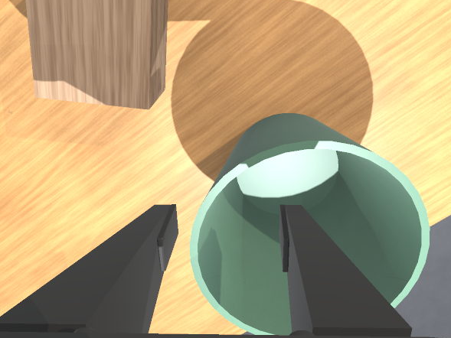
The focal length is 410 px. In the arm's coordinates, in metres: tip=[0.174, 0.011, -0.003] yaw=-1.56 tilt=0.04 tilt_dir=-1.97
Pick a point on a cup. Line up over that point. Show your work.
Cup: pixel (330, 193)
Going straight down, the gripper lands at: (231, 167)
Error right in the image ≈ 0.056 m
Error up in the image ≈ -0.034 m
Image right, in the arm's axes = (cos(yaw), sin(yaw)) = (cos(-1.56), sin(-1.56)) = (0.011, -1.000)
Image up, in the arm's axes = (-sin(yaw), cos(yaw)) = (1.000, 0.011)
Move = error right × image right + error up × image up = 0.056 × (0.011, -1.000) + (-0.034) × (1.000, 0.011) = (-0.033, -0.056) m
Goal = tip + move = (0.174, 0.011) + (-0.033, -0.056) = (0.141, -0.045) m
Length of the move = √((-0.033)² + (-0.056)²) = 0.065 m
Lined up before the move (within 0.02 m)? 0.065 ≥ 0.02, so no
